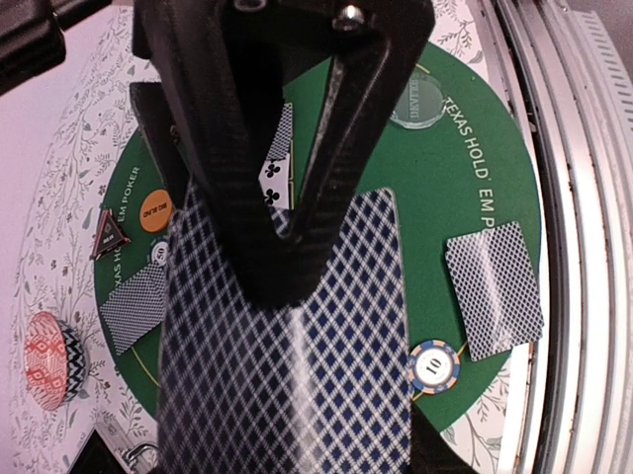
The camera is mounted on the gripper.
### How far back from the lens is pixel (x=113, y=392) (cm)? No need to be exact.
31

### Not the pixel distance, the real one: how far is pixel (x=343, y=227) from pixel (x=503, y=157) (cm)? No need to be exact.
24

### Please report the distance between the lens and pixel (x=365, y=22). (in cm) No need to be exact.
6

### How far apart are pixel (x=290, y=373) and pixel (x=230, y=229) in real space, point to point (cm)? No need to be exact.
3

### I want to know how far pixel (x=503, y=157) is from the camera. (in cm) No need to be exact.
25

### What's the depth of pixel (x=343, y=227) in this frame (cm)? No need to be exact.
8

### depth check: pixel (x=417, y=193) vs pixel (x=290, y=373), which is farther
pixel (x=417, y=193)

